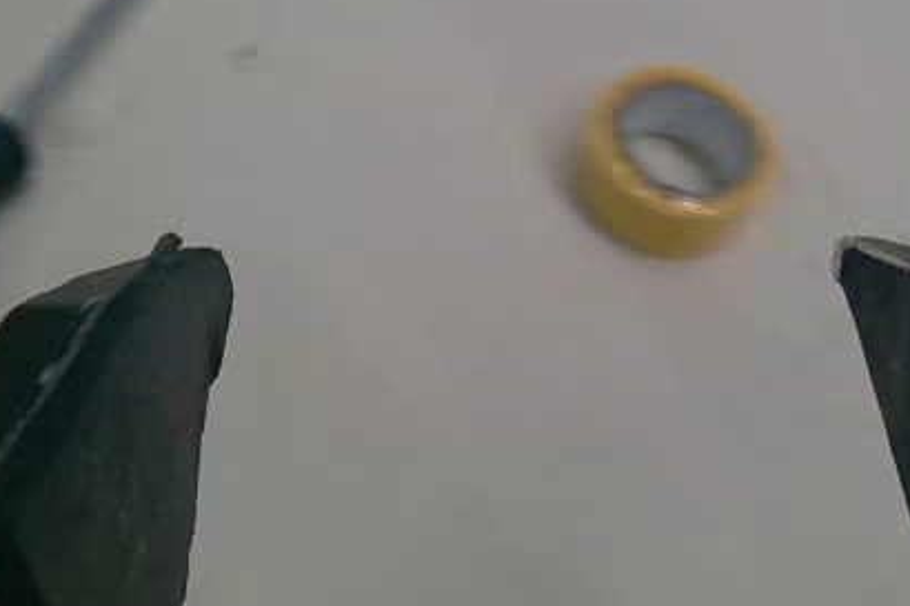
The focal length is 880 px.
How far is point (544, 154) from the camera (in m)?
0.23
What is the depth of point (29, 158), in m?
0.21
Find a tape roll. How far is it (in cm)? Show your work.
Location: (675, 105)
Edge pixels: (604, 94), (736, 226)
Size in the image = sqrt((736 - 604)**2 + (226 - 94)**2) = 187 px
Real size ~ 4.8 cm
Depth = focal length * real size / size in the image = 880 * 4.8 / 187 = 22.6 cm
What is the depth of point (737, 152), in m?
0.23
